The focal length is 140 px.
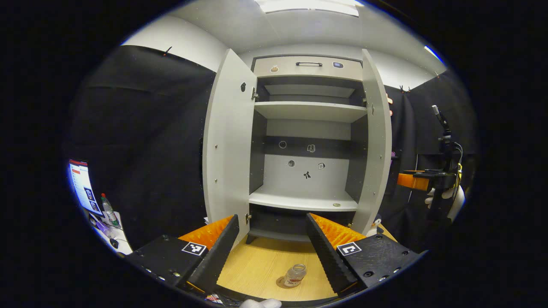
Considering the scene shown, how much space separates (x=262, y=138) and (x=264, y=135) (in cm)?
4.3

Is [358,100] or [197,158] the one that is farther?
[197,158]

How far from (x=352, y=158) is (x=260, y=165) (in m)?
0.481

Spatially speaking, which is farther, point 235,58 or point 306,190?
point 306,190

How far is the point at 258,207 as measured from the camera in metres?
0.746

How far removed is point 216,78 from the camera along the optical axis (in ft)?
0.885

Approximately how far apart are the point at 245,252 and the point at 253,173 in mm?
467

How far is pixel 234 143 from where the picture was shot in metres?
0.400

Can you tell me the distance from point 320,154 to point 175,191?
985 mm

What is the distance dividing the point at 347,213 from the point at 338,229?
1.961 ft

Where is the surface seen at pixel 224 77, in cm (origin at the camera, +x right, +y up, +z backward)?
(-13.8, 23.6, -29.0)

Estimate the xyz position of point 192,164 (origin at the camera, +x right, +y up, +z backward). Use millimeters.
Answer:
(-618, -61, -880)

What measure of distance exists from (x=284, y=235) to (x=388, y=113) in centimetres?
68.8

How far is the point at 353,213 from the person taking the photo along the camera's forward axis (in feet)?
1.592

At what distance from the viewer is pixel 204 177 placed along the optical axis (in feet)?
0.945

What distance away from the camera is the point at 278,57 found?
0.467 metres

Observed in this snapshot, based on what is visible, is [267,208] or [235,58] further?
[267,208]

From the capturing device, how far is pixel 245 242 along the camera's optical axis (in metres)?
0.604

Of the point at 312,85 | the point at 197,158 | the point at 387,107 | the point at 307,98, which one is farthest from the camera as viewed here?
the point at 197,158

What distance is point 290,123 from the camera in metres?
0.735

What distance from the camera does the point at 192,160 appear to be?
2.888 feet

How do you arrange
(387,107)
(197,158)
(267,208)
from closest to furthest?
(387,107) → (267,208) → (197,158)

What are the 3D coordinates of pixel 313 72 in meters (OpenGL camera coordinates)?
(0.145, 0.385, -0.443)
